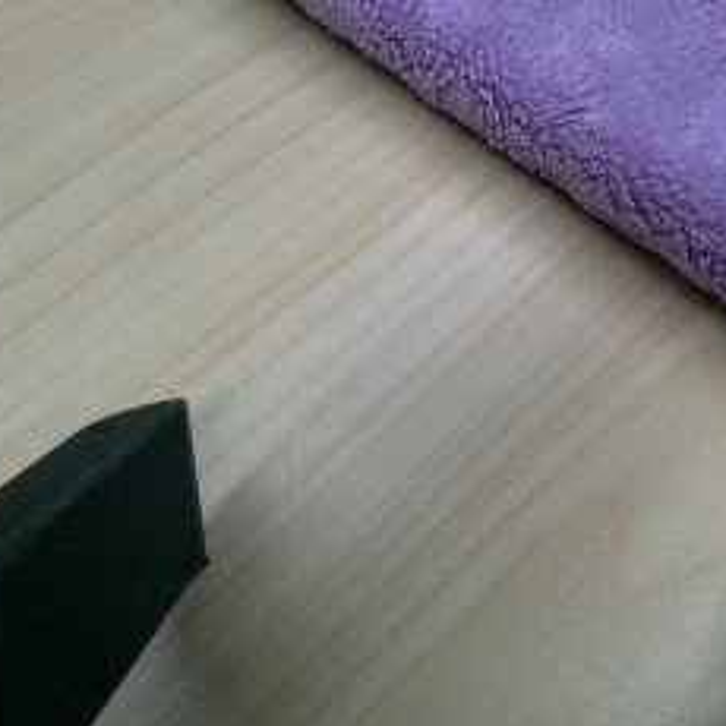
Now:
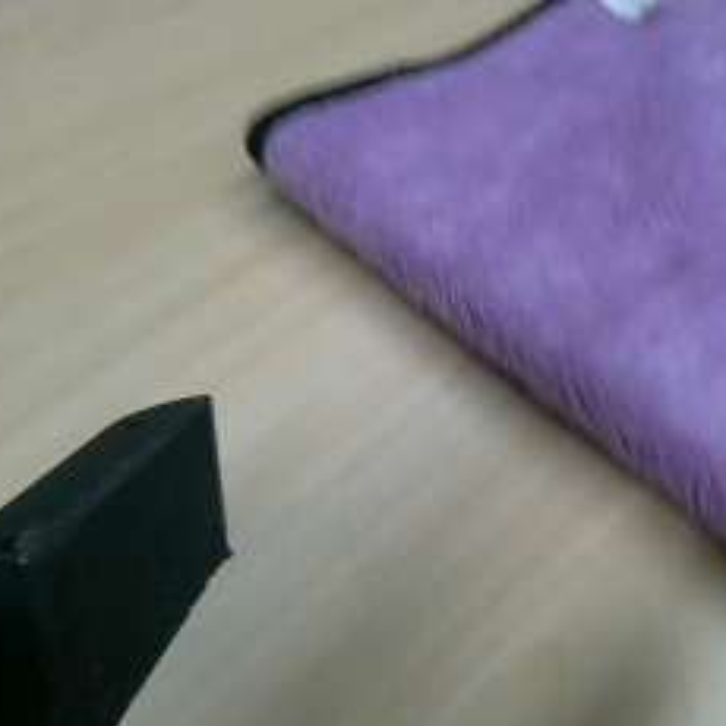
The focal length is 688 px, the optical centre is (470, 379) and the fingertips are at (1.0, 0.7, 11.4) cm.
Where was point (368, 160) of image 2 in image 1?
out of view
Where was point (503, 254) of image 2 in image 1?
[536, 27]
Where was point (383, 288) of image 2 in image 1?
[389, 88]
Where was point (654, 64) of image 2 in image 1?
out of view
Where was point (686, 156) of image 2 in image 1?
out of view
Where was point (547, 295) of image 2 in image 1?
[593, 74]
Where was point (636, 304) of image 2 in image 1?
[708, 78]
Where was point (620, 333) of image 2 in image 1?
[688, 115]
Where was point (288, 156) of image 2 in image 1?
out of view
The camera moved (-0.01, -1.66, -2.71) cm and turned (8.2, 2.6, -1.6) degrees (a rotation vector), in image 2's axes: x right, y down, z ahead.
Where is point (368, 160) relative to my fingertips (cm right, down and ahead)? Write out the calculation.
Match in image 1: out of view, so can't triangulate
Estimated depth ≈ 17.7 cm
Right of the camera = (x - centre x) * depth / focal length = (368 - 470) * 17.7 / 688 = -2.6 cm
Down from the camera = (y - centre y) * depth / focal length = (160 - 379) * 17.7 / 688 = -5.6 cm
From the fingertips = (right, down, depth) - fingertips = (-2.6, -5.6, 17.7) - (1.0, 0.7, 11.4) = (-3.6, -6.3, 6.3) cm
Between the fingers? no
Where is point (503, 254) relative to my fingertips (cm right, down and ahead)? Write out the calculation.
Match in image 1: (536, 27)
Lens distortion: small
With the camera's turn undone = (536, 27) rotated by (-8.2, -2.6, 1.6) degrees = (509, 146)
Shift in y = 146 - 254 = -108 px
Pixels from centre = 146 - 379 = -233 px
Depth = (focal length * move down - pixels from centre * move ahead) / shift = (688 * (-1.66) - (-233) * (-2.71)) / (-108) = (-1142.08 - 631.43) / (-108) = -1773.51 / (-108) = 16.4 cm
Right of the camera = (x - centre x) * depth / focal length = (503 - 470) * 16.4 / 688 = 0.8 cm
Down from the camera = (y - centre y) * depth / focal length = (254 - 379) * 16.4 / 688 = -3.0 cm
From the fingertips = (right, down, depth) - fingertips = (0.8, -3.0, 16.4) - (1.0, 0.7, 11.4) = (-0.2, -3.7, 5.0) cm
Between the fingers? no
